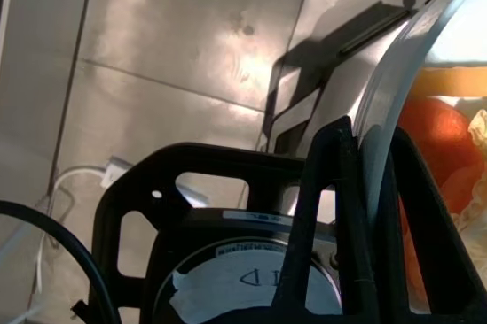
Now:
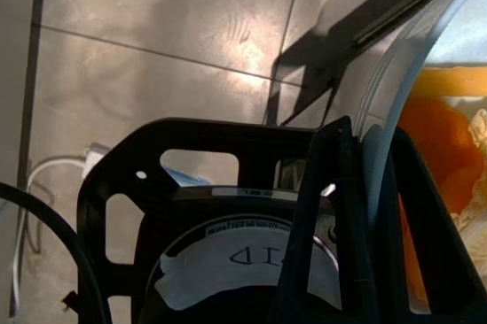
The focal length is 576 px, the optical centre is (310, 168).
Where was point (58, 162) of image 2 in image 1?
[80, 171]
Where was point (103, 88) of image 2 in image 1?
[124, 113]
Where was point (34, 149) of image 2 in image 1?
[61, 159]
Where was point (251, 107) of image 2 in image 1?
[247, 134]
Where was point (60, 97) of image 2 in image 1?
[87, 118]
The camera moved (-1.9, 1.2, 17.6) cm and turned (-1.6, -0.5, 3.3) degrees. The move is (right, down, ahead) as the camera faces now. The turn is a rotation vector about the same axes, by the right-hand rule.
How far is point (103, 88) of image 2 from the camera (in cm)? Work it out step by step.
In image 1: (124, 113)
Lens distortion: small
Corrected for the turn = (124, 113) rotated by (1.6, 0.5, -3.3) degrees = (126, 108)
Disparity in x = 126 - 103 = 23 px
Pixels from centre = 126 - 310 = -184 px
Depth = (focal length · move right - pixels from centre · move ahead) / disparity = (576 · (-1.9) - (-184) · 17.6) / 23 = (-1094.4 - (-3238.4)) / 23 = 2144 / 23 = 93.2 cm
